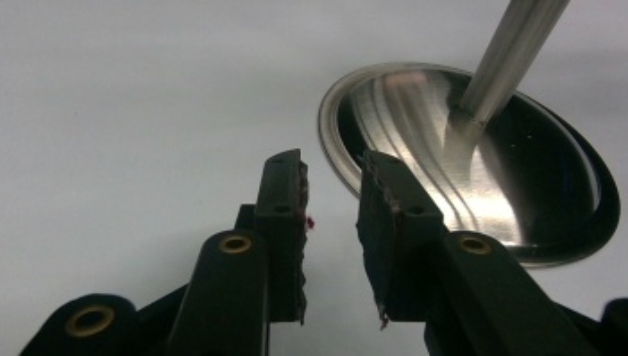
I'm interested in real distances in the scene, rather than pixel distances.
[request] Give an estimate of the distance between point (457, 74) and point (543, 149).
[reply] Close to 7.2 centimeters.
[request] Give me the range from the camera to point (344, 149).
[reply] It's 18.0 centimeters away.
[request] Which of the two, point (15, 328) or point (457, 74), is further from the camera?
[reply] I think point (457, 74).
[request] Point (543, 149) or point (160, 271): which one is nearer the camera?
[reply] I'd say point (160, 271).
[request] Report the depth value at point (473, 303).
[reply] Roughly 6.0 centimeters.
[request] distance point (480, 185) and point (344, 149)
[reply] Approximately 6.2 centimeters.
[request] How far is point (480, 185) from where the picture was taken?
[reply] The camera is 17.6 centimeters from point (480, 185).
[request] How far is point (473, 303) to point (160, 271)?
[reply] Just about 10.2 centimeters.
